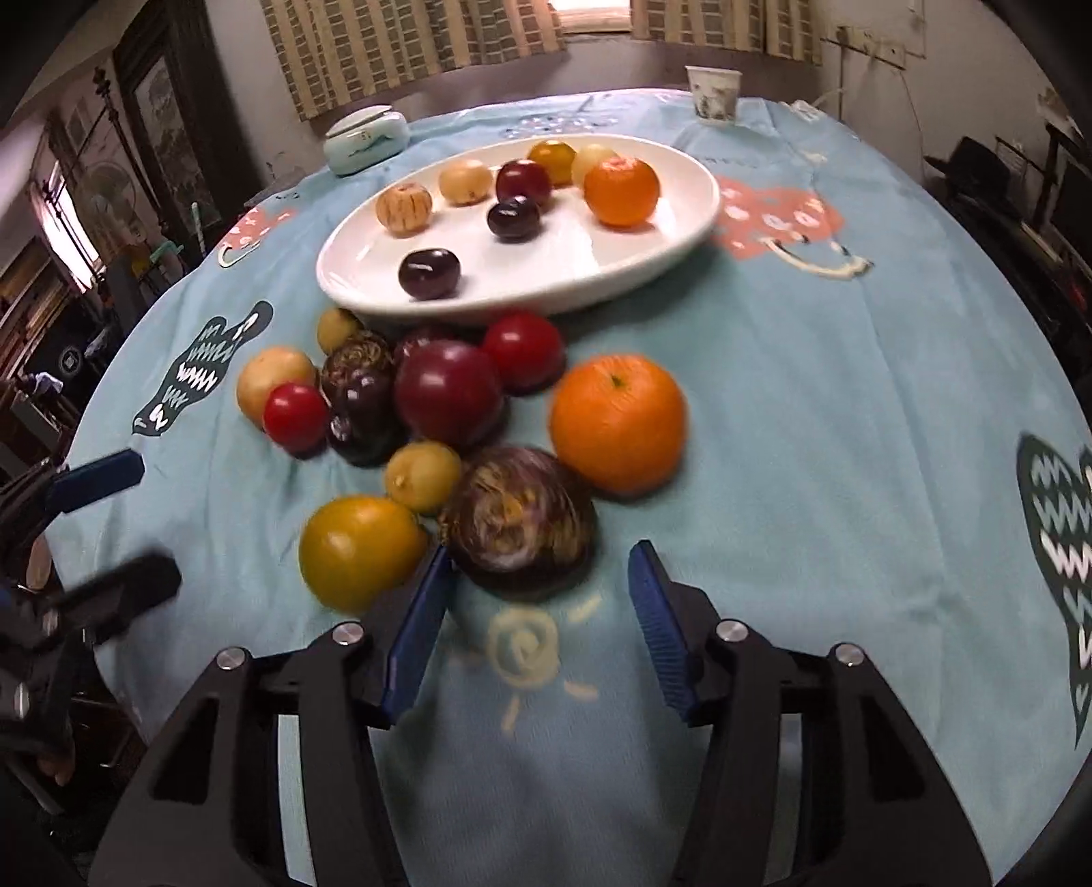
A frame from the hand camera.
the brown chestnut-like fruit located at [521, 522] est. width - 0.043 metres
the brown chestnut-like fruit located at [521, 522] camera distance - 0.110 metres
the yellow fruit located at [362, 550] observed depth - 0.109 metres
